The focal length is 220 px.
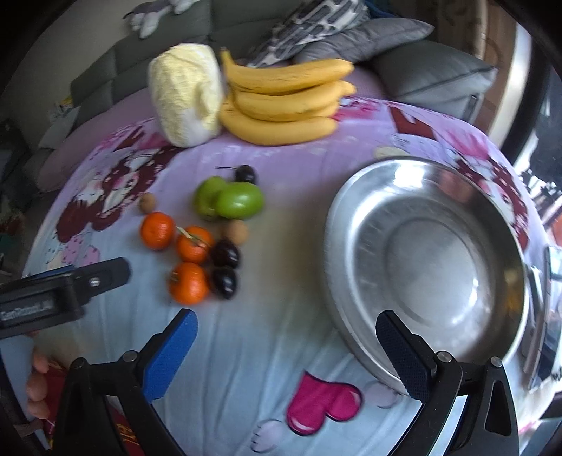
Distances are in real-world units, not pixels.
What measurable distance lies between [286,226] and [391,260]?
0.103 metres

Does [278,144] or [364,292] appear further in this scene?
[278,144]

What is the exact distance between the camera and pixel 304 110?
240mm

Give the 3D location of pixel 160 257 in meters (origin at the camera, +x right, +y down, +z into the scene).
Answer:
(-0.133, 0.011, 0.202)

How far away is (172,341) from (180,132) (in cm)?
29.4

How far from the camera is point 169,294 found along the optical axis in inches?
7.10

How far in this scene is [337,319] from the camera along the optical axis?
130 mm

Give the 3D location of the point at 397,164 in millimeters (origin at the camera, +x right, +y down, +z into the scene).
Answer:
(123, -91, 201)

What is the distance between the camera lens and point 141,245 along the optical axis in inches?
8.42

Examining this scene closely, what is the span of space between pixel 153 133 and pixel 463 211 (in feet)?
1.865

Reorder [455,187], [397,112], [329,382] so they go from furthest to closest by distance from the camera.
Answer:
[397,112] → [455,187] → [329,382]

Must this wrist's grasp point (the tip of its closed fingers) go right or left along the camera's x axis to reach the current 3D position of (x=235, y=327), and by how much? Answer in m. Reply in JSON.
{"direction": "left", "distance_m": 0.040}

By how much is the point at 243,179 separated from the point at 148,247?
133 millimetres

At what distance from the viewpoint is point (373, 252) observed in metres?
0.184

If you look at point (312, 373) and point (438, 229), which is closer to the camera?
point (312, 373)

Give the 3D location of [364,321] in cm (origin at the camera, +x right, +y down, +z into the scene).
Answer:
(6.2, 5.9, 15.5)

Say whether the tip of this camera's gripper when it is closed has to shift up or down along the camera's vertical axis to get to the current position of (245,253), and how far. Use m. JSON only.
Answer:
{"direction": "up", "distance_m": 0.031}

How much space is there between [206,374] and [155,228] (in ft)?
0.478

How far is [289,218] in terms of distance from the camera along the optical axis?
208 mm

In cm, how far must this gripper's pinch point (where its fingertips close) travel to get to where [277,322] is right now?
3.8

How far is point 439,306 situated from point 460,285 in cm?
3.6

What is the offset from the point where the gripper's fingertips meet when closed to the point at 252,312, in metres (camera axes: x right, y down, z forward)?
(-0.027, 0.016, 0.036)

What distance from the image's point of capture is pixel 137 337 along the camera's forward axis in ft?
0.523

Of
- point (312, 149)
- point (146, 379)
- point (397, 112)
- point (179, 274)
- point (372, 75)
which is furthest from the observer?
point (372, 75)

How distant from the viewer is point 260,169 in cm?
25.1

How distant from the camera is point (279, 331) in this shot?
0.510 ft

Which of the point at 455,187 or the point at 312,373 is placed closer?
the point at 312,373
